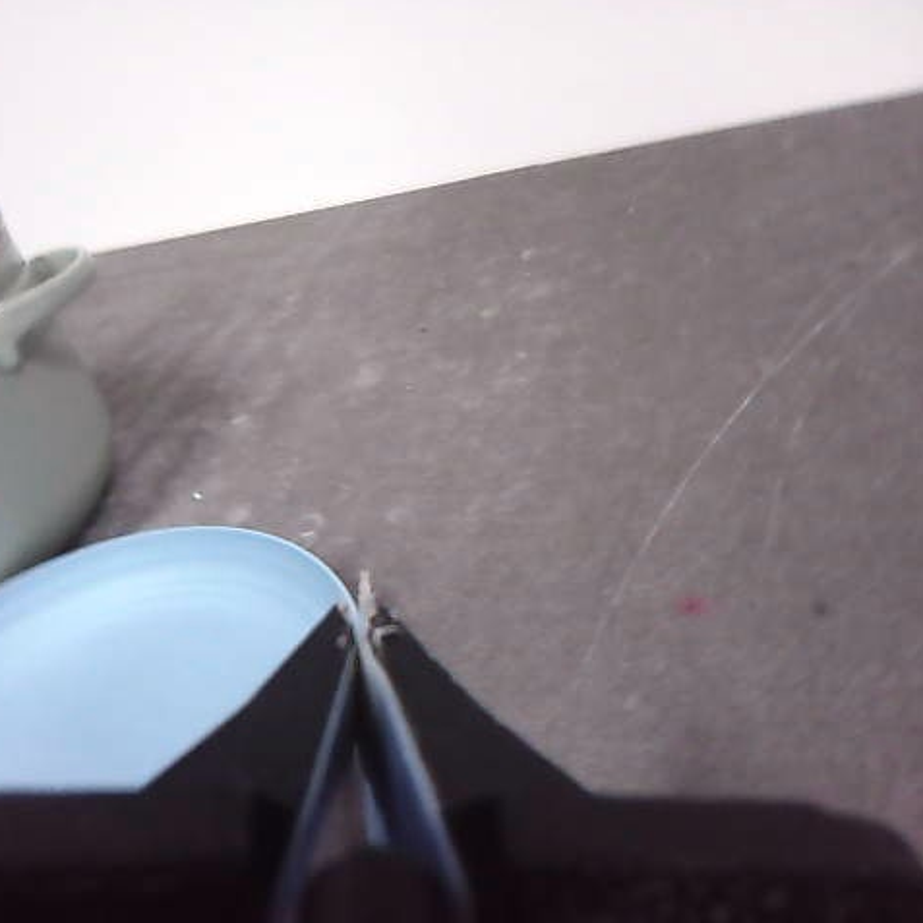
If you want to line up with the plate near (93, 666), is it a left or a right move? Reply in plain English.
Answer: The side of the gripper that the plate near (93, 666) is on is the left.
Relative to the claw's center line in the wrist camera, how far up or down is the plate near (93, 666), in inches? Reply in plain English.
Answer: Looking through the wrist camera, the vertical separation between the gripper's forward line and the plate near (93, 666) is 4.8 inches down.
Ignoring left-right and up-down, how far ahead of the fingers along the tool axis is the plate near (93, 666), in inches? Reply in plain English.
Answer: Only counting the approach direction, the plate near (93, 666) is forward of the fingertip plane by 6.5 inches.
